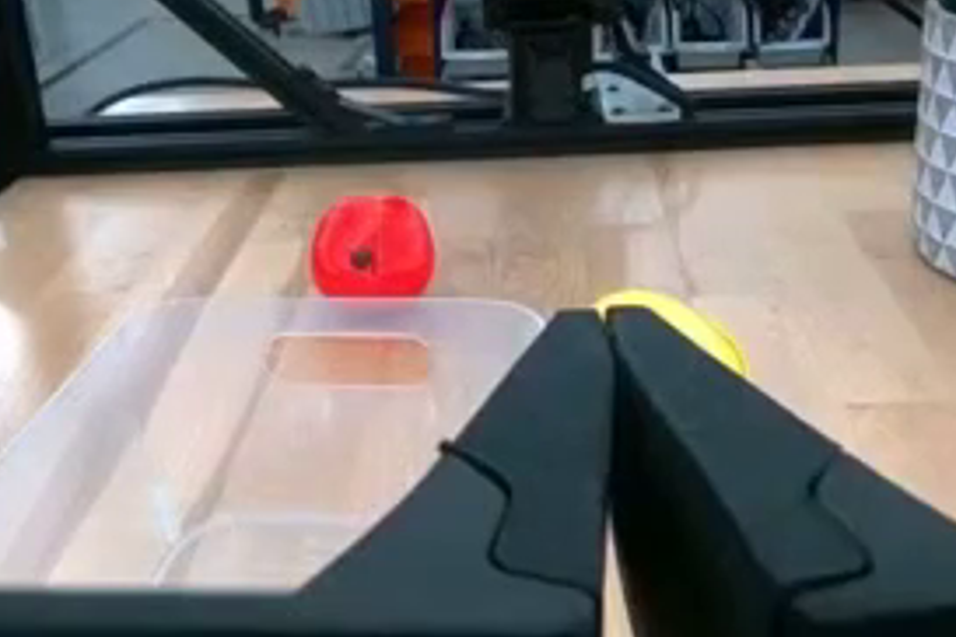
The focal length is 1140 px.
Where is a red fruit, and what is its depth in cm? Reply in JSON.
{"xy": [369, 239], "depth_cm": 52.7}
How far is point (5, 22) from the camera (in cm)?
73.0
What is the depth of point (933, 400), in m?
0.440
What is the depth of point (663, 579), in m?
0.081
